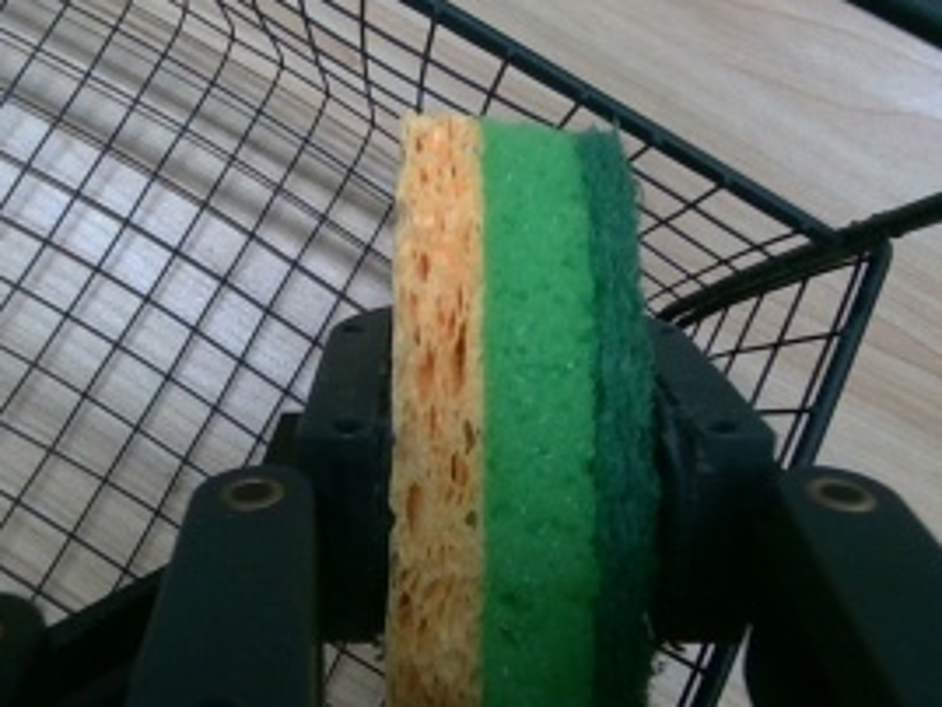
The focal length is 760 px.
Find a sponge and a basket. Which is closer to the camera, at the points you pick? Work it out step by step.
Sponge: at (523, 369), depth ~ 7.7 cm
Basket: at (47, 106), depth ~ 17.9 cm
Compare the depths: 7.7 < 17.9
Closer: sponge
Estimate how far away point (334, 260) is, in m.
0.180
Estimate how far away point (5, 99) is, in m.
0.178
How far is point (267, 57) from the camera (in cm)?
17.9
